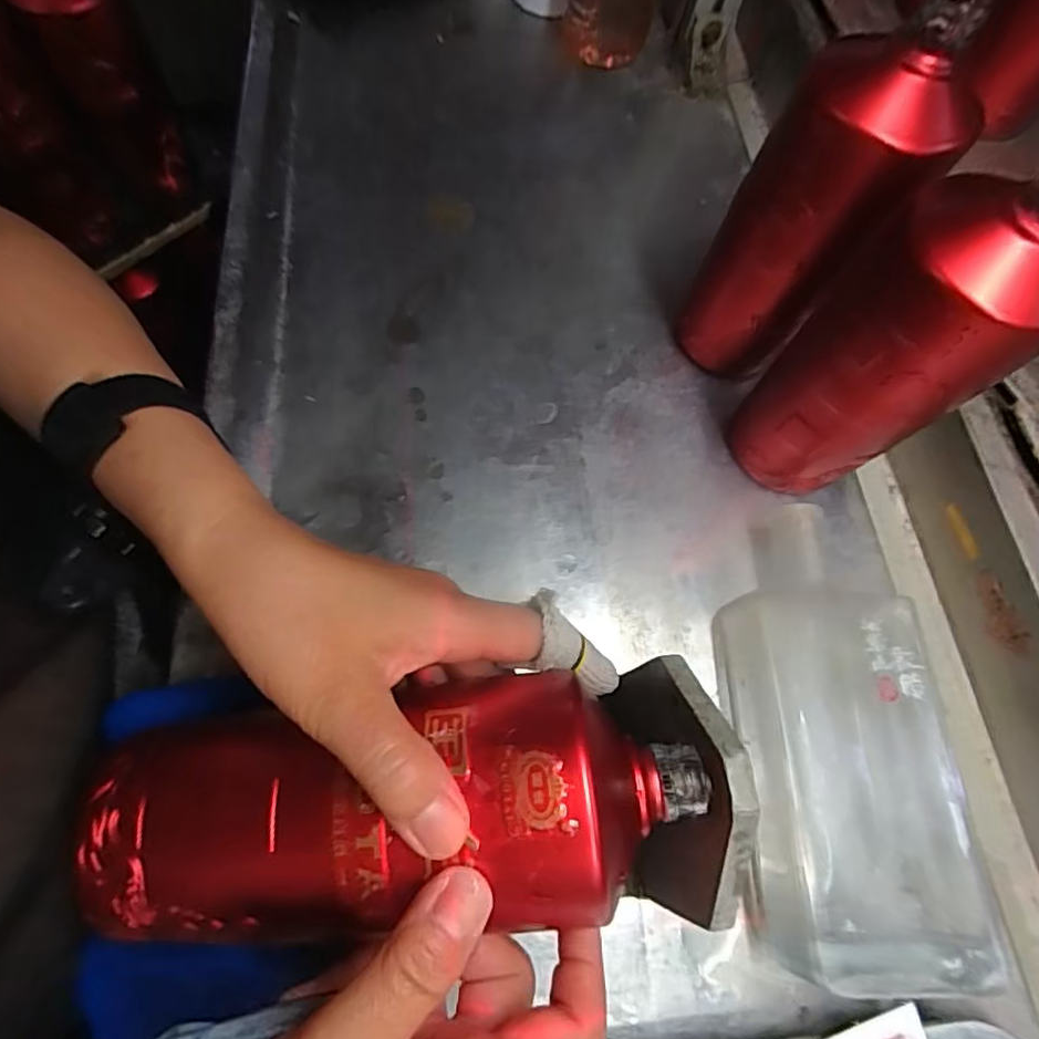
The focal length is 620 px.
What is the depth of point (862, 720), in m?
0.301
